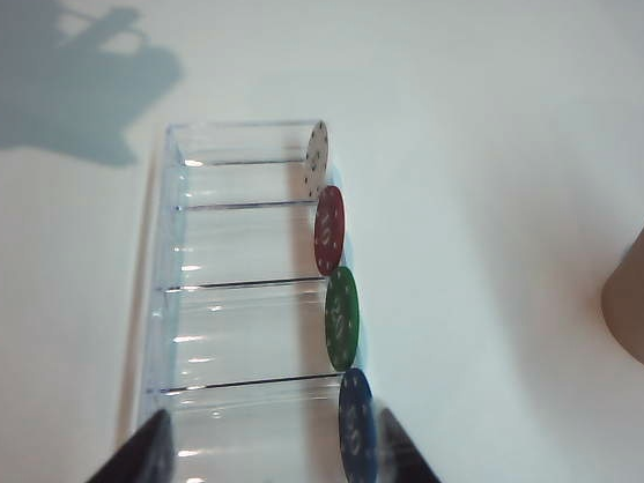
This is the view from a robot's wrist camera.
Pointing the fingers straight at the blue chip at pixel (357, 431) calls for a shift of 1.9 centimetres right and 6.8 centimetres down.
Distance from the fingertips to the green chip at pixel (342, 303): 9.7 centimetres.
Only counting the approach direction, the blue chip at pixel (357, 431) is forward of the fingertip plane by 4.4 centimetres.
